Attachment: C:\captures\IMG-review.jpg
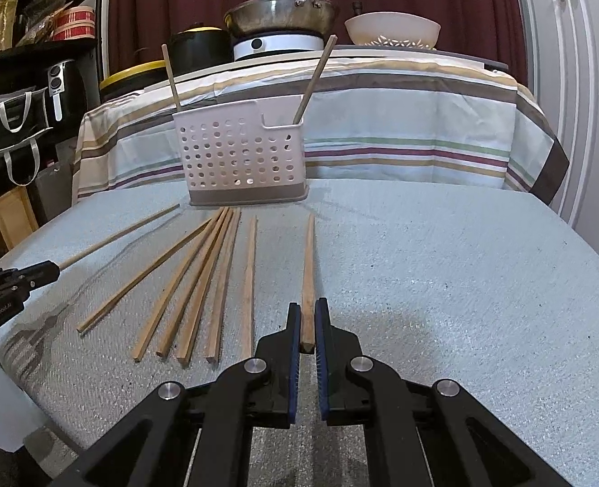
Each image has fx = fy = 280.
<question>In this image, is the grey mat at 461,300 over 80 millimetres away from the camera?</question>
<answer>Yes</answer>
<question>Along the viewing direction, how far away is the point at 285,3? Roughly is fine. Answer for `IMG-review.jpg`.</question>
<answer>478 millimetres</answer>
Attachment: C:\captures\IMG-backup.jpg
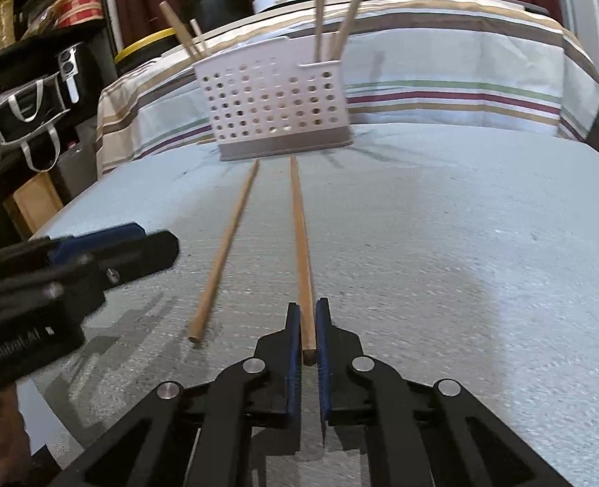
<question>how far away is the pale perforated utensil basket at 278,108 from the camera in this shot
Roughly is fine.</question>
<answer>307 millimetres</answer>
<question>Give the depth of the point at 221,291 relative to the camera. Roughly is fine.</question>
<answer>162 millimetres</answer>
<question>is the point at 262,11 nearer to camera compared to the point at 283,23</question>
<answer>No</answer>
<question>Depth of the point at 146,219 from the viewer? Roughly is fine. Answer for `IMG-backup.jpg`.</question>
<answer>270 millimetres</answer>
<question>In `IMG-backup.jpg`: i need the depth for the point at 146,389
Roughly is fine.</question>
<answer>113 millimetres</answer>
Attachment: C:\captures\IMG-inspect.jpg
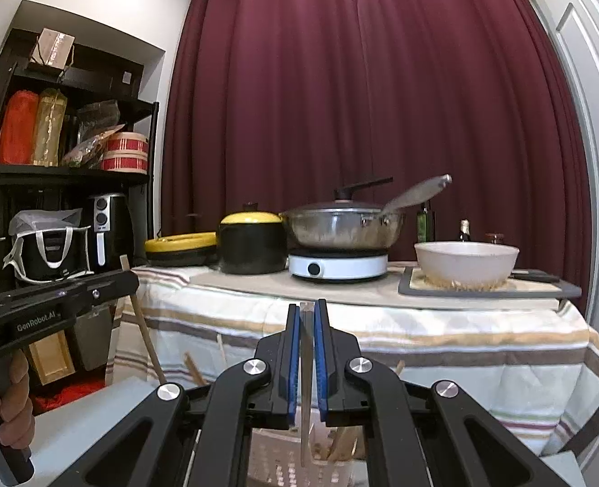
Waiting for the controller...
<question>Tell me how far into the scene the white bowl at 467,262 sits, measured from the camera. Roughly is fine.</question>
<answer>431 millimetres</answer>
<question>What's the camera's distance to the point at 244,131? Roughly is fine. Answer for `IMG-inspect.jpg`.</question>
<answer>1119 millimetres</answer>
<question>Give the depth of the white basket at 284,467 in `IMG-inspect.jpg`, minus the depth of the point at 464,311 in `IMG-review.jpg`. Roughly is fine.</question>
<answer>104 millimetres</answer>
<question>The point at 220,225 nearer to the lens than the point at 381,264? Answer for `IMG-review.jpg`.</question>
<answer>No</answer>
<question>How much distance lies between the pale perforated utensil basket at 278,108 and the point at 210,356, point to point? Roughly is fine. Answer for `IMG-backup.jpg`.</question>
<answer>285 millimetres</answer>
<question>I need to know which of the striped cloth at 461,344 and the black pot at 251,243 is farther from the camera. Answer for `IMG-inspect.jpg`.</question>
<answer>The black pot</answer>
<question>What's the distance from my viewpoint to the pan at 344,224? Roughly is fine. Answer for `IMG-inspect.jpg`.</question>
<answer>568 millimetres</answer>
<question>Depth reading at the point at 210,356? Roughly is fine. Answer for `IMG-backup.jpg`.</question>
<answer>126 millimetres</answer>
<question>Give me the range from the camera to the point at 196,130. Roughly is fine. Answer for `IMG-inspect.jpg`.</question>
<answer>1181 millimetres</answer>
